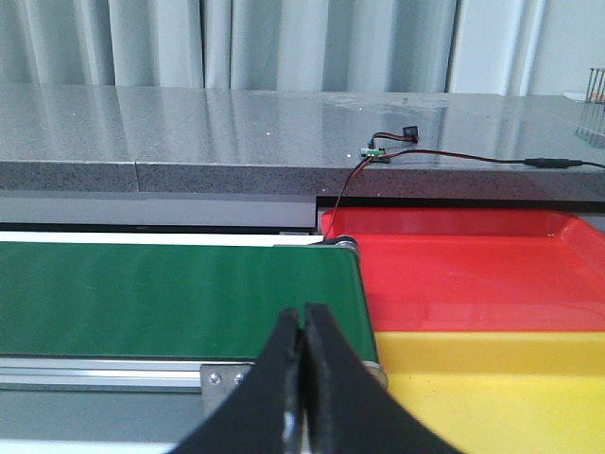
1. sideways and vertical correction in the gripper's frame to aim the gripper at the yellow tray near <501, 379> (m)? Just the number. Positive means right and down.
(0.152, 0.176)
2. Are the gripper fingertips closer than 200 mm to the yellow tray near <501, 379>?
No.
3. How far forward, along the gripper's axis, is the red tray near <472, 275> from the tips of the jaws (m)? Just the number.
0.365
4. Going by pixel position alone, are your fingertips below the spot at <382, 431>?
No.
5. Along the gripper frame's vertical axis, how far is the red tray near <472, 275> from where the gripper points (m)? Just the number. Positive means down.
0.172
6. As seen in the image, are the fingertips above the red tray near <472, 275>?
No.
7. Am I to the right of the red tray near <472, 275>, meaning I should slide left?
No.
